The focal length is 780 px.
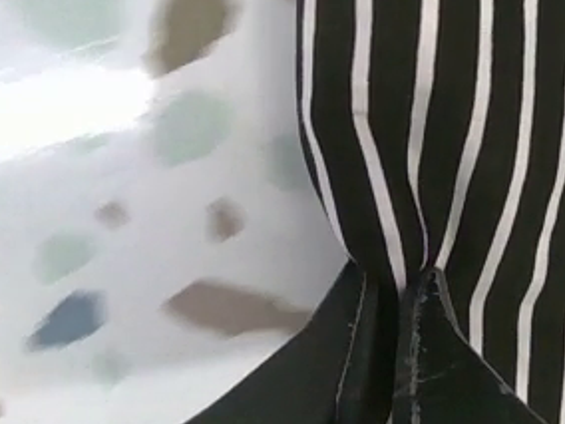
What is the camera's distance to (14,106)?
142 mm

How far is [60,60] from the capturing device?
13.9cm

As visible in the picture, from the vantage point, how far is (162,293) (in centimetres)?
16.0

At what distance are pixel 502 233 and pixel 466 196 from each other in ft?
0.04

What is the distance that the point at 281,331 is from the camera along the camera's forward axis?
0.16 metres

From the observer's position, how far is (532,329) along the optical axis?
15.6 cm

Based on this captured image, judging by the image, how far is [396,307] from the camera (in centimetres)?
12.2

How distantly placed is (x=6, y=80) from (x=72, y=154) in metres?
0.02

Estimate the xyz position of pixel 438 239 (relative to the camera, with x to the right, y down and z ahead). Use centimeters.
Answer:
(3.0, 0.5, 14.8)

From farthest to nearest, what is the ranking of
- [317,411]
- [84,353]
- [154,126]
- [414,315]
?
[84,353] → [154,126] → [414,315] → [317,411]

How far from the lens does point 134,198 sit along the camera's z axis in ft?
0.49

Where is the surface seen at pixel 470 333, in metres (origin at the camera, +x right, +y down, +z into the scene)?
(0.038, 0.025, 0.156)

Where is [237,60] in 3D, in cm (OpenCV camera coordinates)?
(-0.7, -2.7, 13.8)

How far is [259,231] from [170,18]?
0.143ft

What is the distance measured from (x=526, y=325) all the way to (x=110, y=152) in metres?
0.09

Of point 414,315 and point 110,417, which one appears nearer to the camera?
point 414,315

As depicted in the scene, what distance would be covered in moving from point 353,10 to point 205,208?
47 mm

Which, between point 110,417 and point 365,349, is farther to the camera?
point 110,417

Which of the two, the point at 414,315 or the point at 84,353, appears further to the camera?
the point at 84,353

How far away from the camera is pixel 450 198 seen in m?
0.14

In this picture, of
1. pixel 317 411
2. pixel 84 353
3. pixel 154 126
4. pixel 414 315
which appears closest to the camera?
pixel 317 411

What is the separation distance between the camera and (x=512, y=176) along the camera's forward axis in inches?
5.61

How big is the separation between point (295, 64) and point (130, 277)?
53mm
